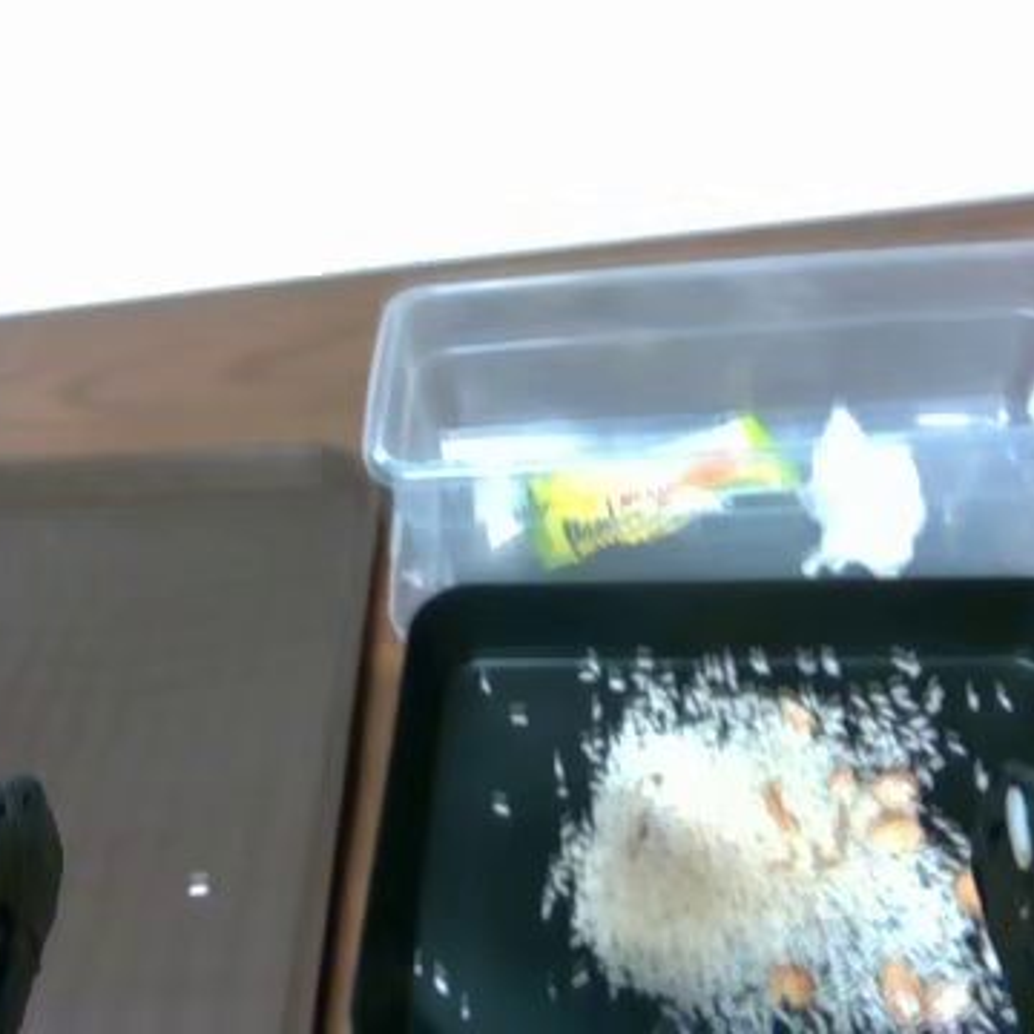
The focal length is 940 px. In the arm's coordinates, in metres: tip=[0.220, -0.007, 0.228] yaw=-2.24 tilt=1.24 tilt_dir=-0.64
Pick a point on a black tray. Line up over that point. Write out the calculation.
Black tray: pixel (1032, 636)
Where the gripper would land: below the image
Gap right in the image ~ 0.191 m
Gap up in the image ~ 0.192 m
Image right, in the arm's axes = (cos(yaw), sin(yaw)) = (cos(-2.24), sin(-2.24)) = (-0.620, -0.784)
Image up, in the arm's axes = (-sin(yaw), cos(yaw)) = (0.784, -0.620)
Move = gap right * image right + gap up * image up = 0.191 * (-0.620, -0.784) + 0.192 * (0.784, -0.620) = (0.032, -0.269) m
New position = tip + move = (0.220, -0.007) + (0.032, -0.269) = (0.252, -0.276) m
Length of the move = sqrt(0.032**2 + (-0.269)**2) = 0.271 m
Already lined up (within 0.02 m)? 0.271 >= 0.02, so no
